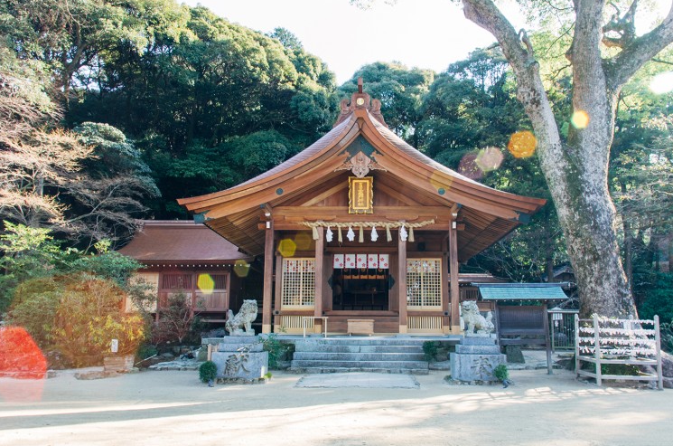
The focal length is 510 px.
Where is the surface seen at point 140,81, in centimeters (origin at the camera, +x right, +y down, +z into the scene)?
(-901, -652, 2387)

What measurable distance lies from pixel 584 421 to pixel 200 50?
2235 centimetres

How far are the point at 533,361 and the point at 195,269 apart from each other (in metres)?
10.9

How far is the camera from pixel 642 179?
54.9 ft

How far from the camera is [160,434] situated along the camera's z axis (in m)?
4.66

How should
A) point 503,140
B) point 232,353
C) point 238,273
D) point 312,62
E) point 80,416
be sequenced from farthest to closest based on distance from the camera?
point 312,62 > point 503,140 > point 238,273 > point 232,353 > point 80,416

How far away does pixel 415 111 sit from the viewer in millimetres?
26484

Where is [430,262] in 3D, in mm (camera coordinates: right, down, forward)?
(2511, 1054, 13402)

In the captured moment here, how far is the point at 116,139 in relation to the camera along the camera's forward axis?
1798cm

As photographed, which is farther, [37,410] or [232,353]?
[232,353]

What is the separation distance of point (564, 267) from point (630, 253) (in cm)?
321

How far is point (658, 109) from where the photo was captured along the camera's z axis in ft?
68.3

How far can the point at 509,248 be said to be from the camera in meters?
21.8

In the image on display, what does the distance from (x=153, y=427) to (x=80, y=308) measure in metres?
6.02

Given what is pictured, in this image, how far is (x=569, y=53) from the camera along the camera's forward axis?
10.3m

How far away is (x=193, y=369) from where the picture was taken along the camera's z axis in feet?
35.2

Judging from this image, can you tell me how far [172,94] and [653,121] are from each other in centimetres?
1960

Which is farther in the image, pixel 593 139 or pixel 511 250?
pixel 511 250

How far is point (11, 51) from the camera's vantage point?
15.9 meters

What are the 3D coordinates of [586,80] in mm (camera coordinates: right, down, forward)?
(4901, -2776, 9677)

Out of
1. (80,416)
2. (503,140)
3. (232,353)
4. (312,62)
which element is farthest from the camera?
(312,62)

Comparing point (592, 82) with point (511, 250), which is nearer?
point (592, 82)

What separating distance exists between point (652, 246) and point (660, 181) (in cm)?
999
